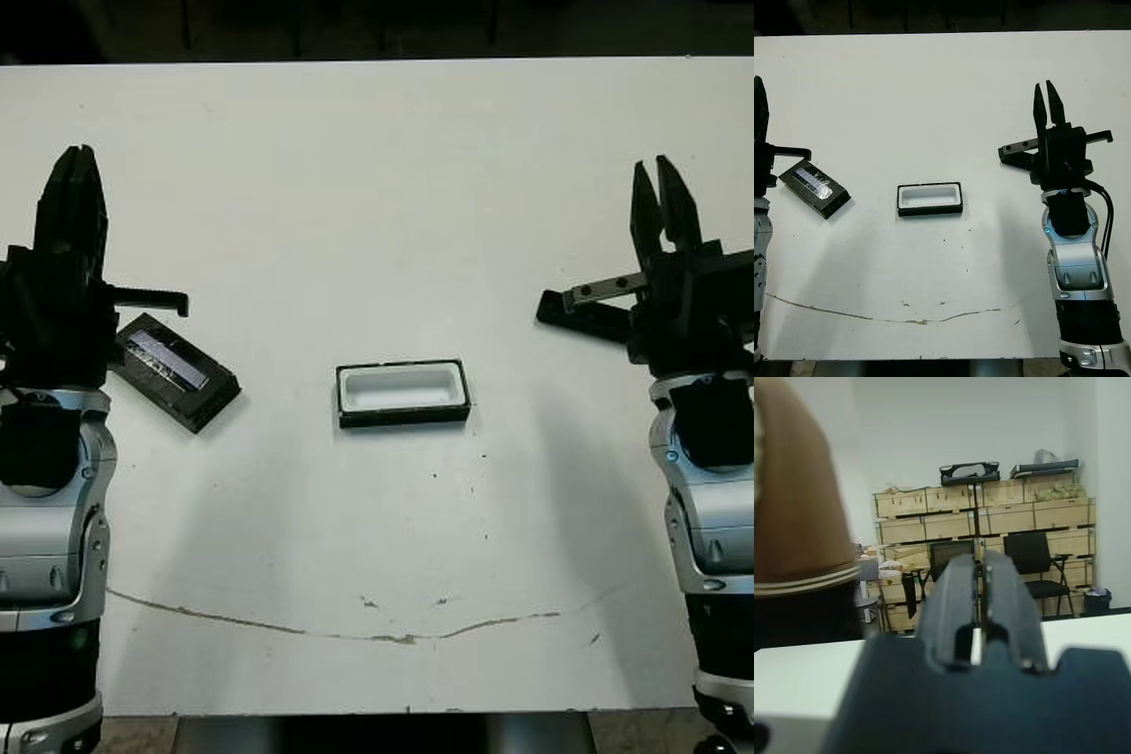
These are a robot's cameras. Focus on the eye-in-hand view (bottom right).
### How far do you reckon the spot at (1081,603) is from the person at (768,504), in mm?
Roughly 2495 mm.

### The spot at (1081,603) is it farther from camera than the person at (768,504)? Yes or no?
Yes

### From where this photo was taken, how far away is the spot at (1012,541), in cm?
Maybe 246.1 cm.

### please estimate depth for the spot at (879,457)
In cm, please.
310.9 cm or so.

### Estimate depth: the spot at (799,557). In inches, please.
Close to 30.4 in.

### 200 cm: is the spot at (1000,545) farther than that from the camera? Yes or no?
Yes

